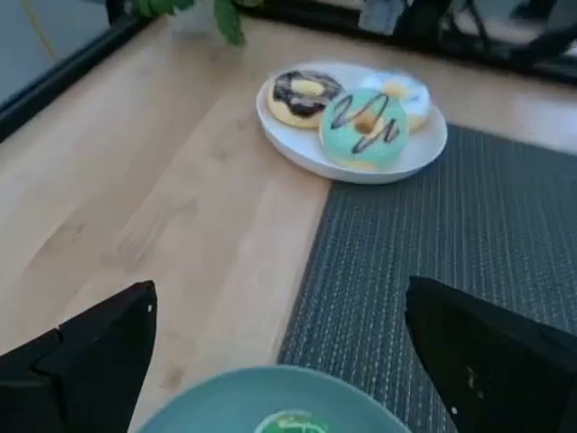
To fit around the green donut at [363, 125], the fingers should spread eight centimetres.
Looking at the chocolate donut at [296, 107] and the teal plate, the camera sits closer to the teal plate.
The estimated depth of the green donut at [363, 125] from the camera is thirty-six centimetres.
